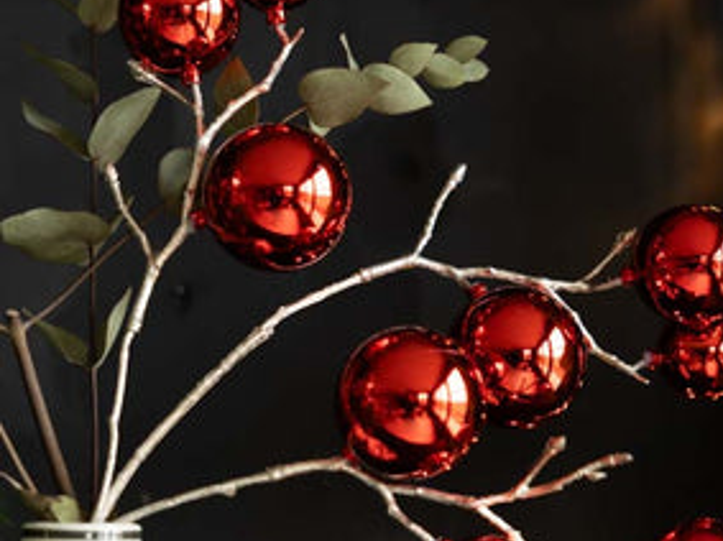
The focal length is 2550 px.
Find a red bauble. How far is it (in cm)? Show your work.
Location: (410, 401)
Edges: (404, 327), (417, 475)
Size in the image = sqrt((417 - 404)**2 + (475 - 327)**2) = 149 px
Actual size ~ 6.0 cm
Depth = focal length * actual size / size in the image = 2550 * 6.0 / 149 = 102.7 cm
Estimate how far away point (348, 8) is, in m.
1.387
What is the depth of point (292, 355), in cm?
137.4
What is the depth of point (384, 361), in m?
1.037
